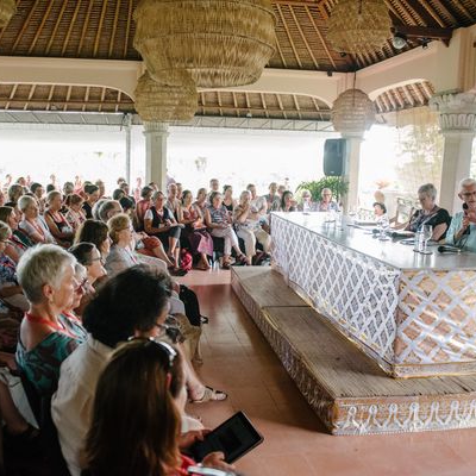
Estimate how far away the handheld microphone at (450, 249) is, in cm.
446.5
